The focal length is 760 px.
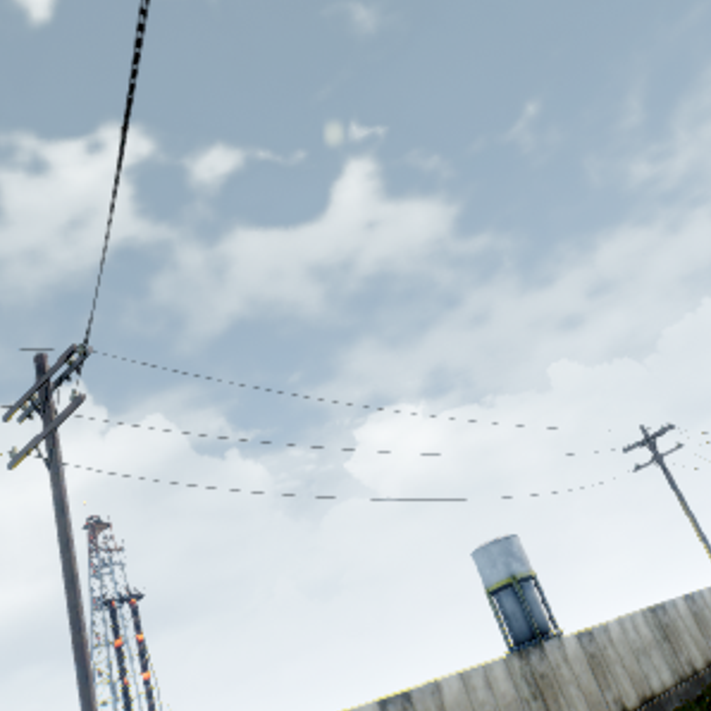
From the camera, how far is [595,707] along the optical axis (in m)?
26.7

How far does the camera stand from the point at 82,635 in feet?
35.6

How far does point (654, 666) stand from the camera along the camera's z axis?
31.1 m

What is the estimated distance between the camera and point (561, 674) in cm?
2637

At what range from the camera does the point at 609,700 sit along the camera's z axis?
27.6 meters

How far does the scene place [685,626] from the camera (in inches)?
1379

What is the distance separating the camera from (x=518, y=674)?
81.1ft

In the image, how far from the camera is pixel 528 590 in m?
61.5
